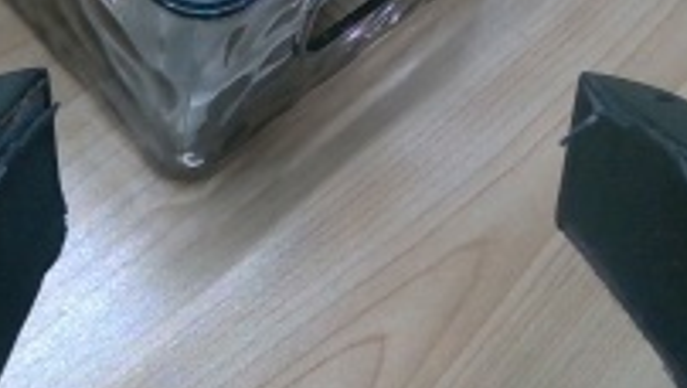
Could you estimate how far point (x=392, y=331) is from the camera? 7.5 inches
Check whether the distance from the camera to point (x=69, y=246) exceeds 10 inches. No
Is point (x=219, y=362) less than 12 inches from the camera? Yes
How far is point (x=226, y=239) from me, looking through this camera? 7.4 inches
Compare point (x=328, y=171) with point (x=39, y=154): which one is closer to the camera? Point (x=39, y=154)
What distance separates point (x=270, y=352) from the camera? 7.1 inches
